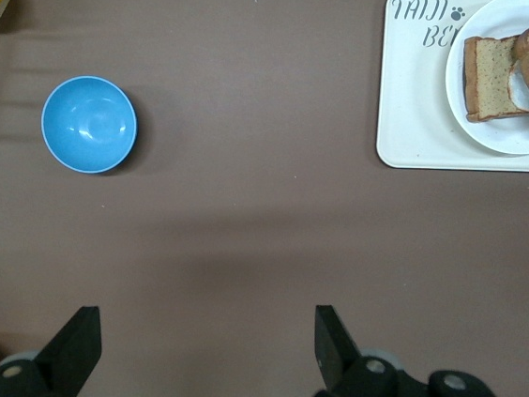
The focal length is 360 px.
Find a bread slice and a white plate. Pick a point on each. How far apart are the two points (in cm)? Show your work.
Bread slice: pixel (488, 56), depth ≈ 50.0 cm
White plate: pixel (503, 17), depth ≈ 51.9 cm
Offset in the image plane ≈ 7.2 cm
Depth offset = 51.9 - 50.0 = 1.9 cm
Straight-line distance = √(offset in the image plane² + depth offset²) = √(7.2² + 1.9²) = 7.4 cm
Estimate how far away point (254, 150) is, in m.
0.554
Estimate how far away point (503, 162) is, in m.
0.544
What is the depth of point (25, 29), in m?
0.547
